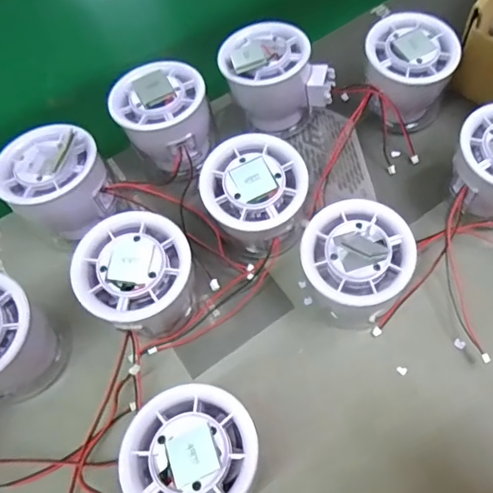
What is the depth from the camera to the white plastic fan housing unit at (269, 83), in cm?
32.6
